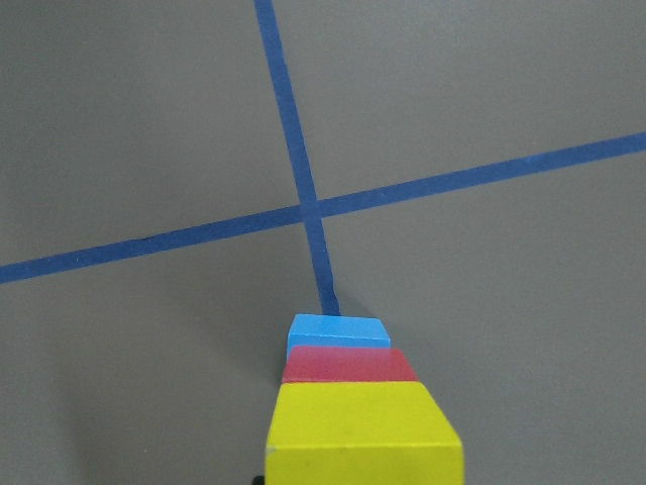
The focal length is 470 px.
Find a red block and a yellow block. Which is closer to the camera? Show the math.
Red block: pixel (310, 364), depth ≈ 18.7 cm
Yellow block: pixel (337, 433), depth ≈ 13.0 cm
Comparison: 13.0 < 18.7
Closer to the camera: yellow block
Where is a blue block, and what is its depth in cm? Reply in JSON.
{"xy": [326, 330], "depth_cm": 22.9}
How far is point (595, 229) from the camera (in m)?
0.262
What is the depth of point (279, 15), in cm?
26.2
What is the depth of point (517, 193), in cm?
26.3
